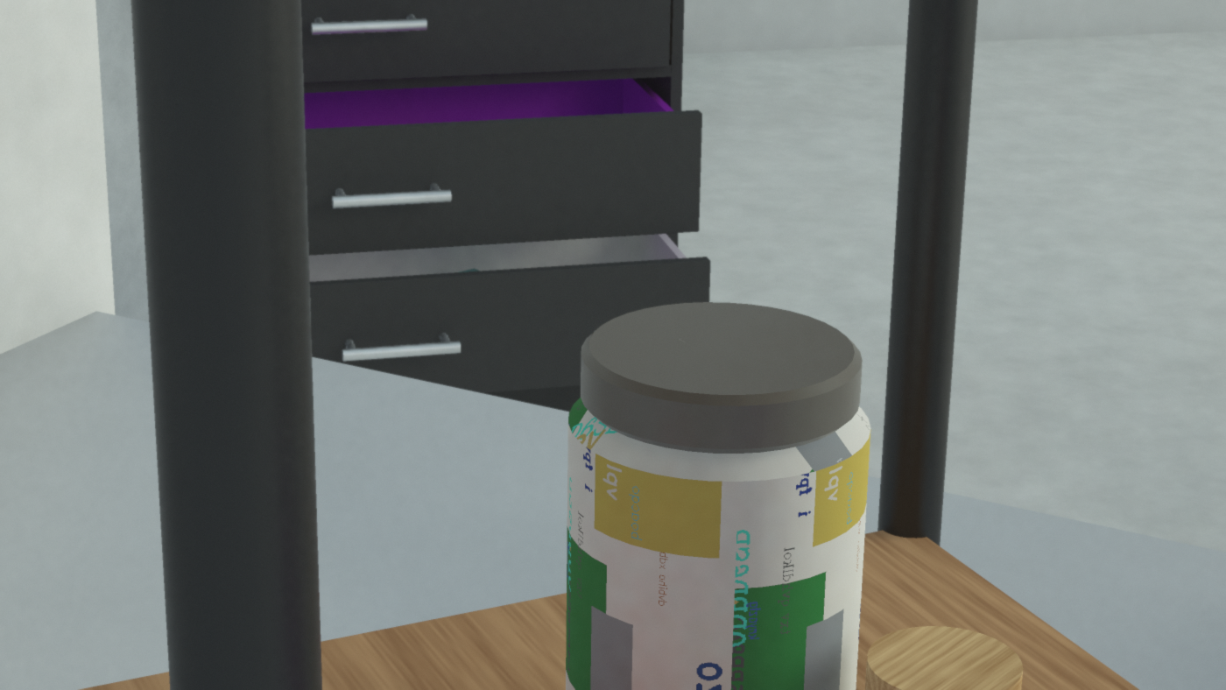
If I'm looking through this camera, how far away is the jar at <715, 503>, in meters? A rough figure will do. 0.6 m.
If I'm looking through this camera, how far away is the point at <1201, 229>, in meters? A rough figure will do. 3.2 m.
If I'm looking through this camera, how far away is the point at <523, 601>, in meters? A rough figure will do. 0.7 m.
